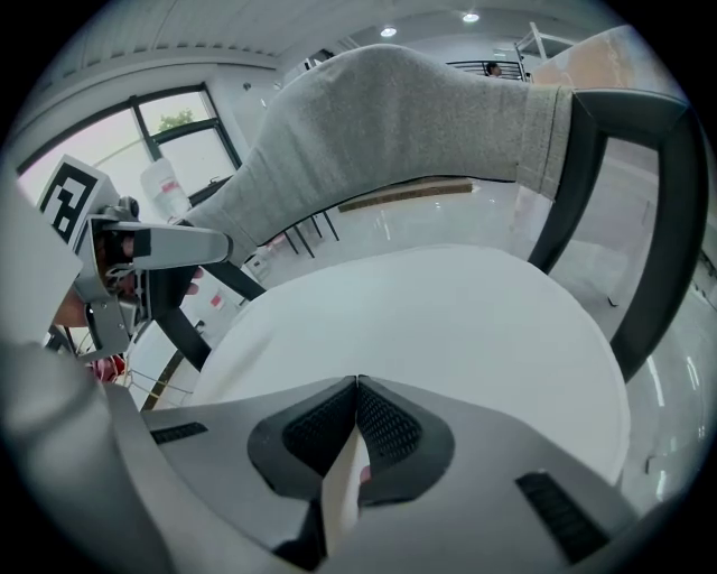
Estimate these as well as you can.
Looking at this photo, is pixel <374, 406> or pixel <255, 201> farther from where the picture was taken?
Pixel <255, 201>
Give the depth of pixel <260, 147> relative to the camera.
0.213 metres
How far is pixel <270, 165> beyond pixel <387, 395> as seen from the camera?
0.150 metres
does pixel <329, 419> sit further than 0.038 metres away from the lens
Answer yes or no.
Yes
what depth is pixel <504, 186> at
1.417 metres
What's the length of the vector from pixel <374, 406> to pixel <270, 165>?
0.356 metres
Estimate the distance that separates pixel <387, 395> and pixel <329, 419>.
0.033 metres
